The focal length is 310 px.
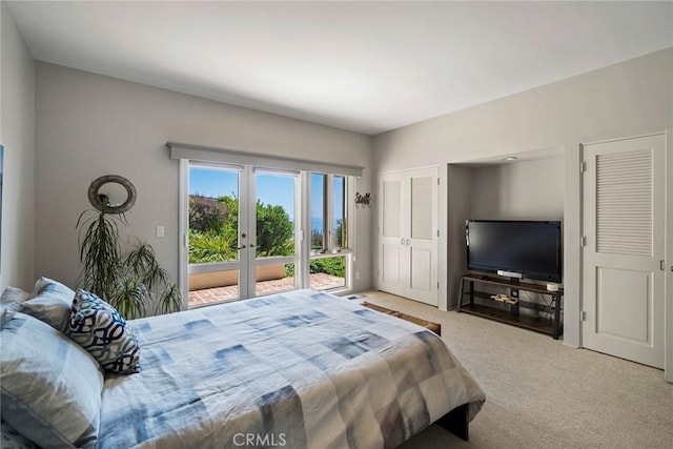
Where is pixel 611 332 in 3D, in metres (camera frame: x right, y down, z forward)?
(2.57, 1.01, 2.86)

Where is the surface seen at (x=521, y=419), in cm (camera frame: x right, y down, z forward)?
(119, 125, 196)

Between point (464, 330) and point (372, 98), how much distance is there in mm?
2886

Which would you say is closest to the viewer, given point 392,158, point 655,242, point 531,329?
point 655,242

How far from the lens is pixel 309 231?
4.51 meters

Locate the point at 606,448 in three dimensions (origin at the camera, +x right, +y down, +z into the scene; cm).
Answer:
(151, 126, 172)

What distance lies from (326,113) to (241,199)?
1607 mm

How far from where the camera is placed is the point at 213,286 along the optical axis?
3.81m

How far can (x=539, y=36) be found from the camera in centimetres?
236

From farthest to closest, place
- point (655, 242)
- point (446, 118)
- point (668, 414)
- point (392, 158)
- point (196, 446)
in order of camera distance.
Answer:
point (392, 158)
point (446, 118)
point (655, 242)
point (668, 414)
point (196, 446)

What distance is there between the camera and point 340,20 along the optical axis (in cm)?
217

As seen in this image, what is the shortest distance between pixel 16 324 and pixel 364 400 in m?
1.42

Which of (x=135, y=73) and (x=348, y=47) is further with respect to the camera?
(x=135, y=73)

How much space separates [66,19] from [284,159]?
2399 mm

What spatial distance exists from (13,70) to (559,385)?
4590mm

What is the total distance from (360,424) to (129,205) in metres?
3.05

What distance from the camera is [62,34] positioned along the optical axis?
7.74ft

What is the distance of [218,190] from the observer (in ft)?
12.4

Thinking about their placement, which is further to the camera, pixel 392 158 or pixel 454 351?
pixel 392 158

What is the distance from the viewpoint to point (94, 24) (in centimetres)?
224

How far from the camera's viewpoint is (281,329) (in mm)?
1964

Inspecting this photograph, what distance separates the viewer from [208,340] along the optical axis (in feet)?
5.89

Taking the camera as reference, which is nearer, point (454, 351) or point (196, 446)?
point (196, 446)
